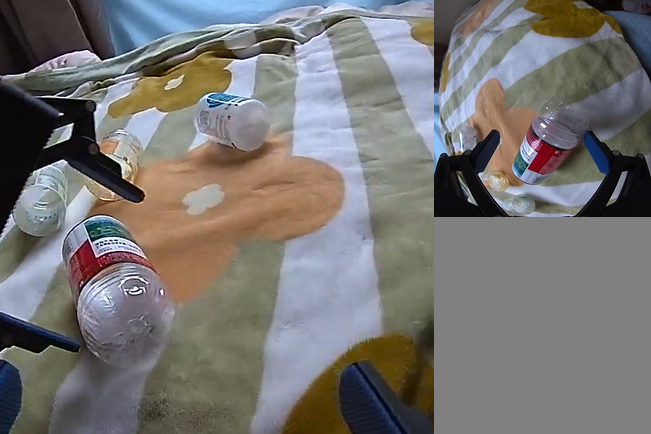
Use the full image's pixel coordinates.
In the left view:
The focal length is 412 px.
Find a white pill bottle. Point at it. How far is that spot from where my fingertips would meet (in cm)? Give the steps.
Where the fingertips would meet: pixel (180, 365), depth ~ 12.9 cm
White pill bottle: pixel (233, 121), depth ~ 42.8 cm
Ahead = object depth - fingertip depth = 42.8 - 12.9 = 29.9 cm
Right of the fingertips ~ 6.1 cm
Down from the fingertips ~ -17.9 cm
Distance = sqrt(ahead**2 + right**2 + down**2) = sqrt(29.9**2 + 6.1**2 + (-17.9)**2) = 35.4 cm
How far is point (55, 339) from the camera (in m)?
0.243
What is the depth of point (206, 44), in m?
0.741
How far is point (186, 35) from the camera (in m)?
0.822
